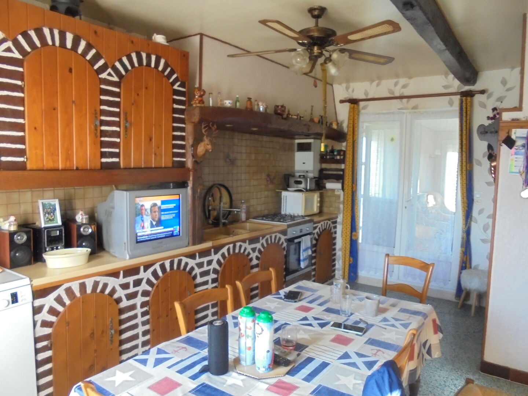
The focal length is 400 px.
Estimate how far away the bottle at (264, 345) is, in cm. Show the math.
Endpoints: (264, 311), (264, 372)
Real size ≈ 22.8 cm
Size in the image = 372 - 311 = 61 px
Depth = focal length × real size / size in the image = 400 × 22.8 / 61 = 149.5 cm
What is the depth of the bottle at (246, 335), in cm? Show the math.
Endpoints: (246, 306), (246, 366)
Real size ≈ 24.7 cm
Size in the image = 366 - 306 = 60 px
Depth = focal length × real size / size in the image = 400 × 24.7 / 60 = 164.7 cm
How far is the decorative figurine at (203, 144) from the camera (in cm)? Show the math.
Endpoints: (212, 122), (197, 162)
Real size ≈ 32.2 cm
Size in the image = √((212 - 197)² + (162 - 122)²) = 43 px
Depth = focal length × real size / size in the image = 400 × 32.2 / 43 = 299.5 cm
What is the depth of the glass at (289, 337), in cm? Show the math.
Endpoints: (290, 324), (288, 351)
Real size ≈ 12.0 cm
Size in the image = √((290 - 288)² + (351 - 324)²) = 27 px
Depth = focal length × real size / size in the image = 400 × 12.0 / 27 = 177.8 cm
